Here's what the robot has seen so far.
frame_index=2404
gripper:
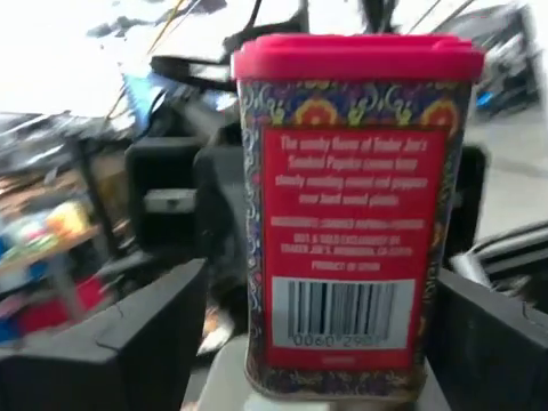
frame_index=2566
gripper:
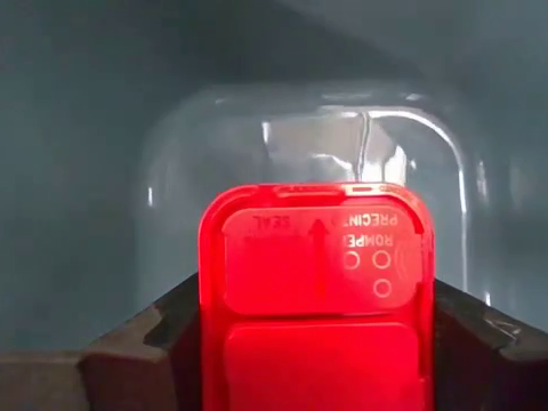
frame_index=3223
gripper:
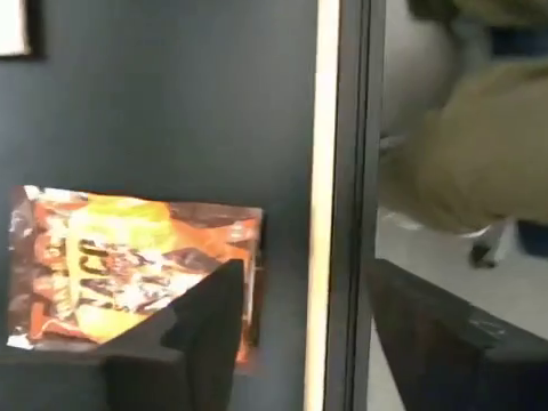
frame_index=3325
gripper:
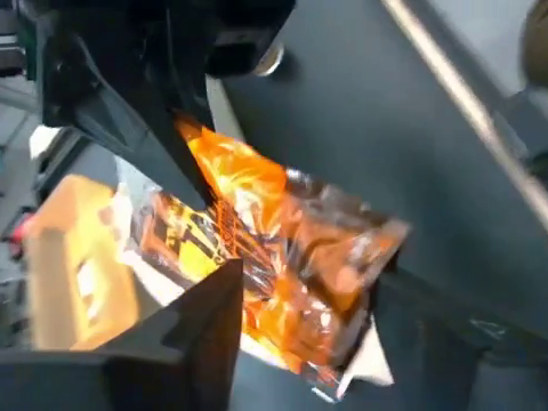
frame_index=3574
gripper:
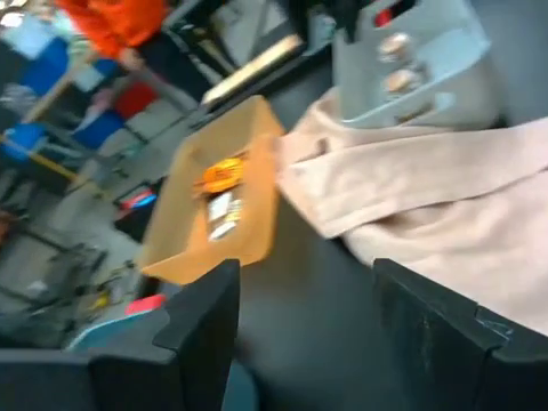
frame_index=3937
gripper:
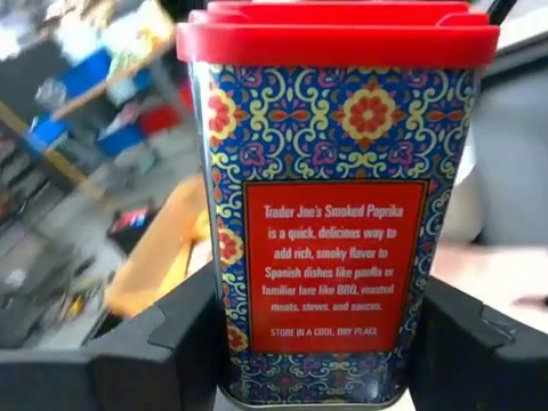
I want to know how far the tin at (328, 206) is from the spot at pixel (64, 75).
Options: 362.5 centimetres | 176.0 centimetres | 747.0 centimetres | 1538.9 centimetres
362.5 centimetres
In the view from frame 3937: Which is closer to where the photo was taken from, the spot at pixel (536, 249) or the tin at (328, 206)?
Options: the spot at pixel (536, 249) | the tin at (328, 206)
the tin at (328, 206)
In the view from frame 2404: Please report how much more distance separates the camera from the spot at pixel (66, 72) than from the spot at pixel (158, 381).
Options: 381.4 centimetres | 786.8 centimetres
381.4 centimetres
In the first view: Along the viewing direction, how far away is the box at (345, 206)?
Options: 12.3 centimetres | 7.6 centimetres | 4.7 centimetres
7.6 centimetres
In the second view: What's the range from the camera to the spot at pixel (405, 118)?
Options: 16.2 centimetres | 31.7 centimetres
16.2 centimetres
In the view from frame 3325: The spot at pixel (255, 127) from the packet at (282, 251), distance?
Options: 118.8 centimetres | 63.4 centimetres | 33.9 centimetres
33.9 centimetres
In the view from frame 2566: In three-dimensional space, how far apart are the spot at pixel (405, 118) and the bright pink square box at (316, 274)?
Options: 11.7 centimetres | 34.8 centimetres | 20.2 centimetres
11.7 centimetres
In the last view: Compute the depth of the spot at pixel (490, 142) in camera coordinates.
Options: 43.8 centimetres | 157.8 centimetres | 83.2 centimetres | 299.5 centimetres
43.8 centimetres
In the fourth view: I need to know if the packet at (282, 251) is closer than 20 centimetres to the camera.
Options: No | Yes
Yes
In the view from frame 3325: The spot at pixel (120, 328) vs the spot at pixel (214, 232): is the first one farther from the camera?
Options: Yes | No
Yes
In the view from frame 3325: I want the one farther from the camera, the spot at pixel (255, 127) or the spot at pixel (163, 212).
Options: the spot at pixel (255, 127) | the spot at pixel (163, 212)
the spot at pixel (255, 127)
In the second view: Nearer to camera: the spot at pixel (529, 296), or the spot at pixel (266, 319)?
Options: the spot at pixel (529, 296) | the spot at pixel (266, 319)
the spot at pixel (266, 319)
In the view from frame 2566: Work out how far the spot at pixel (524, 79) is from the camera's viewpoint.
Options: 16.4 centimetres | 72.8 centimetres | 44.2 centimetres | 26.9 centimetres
16.4 centimetres
